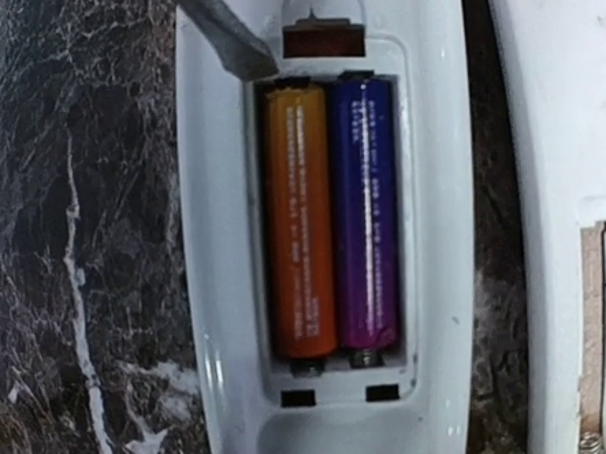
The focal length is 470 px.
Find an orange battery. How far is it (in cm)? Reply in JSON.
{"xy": [297, 147], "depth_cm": 7.0}
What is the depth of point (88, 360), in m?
0.116
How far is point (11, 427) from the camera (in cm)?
13.0
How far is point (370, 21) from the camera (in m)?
0.069
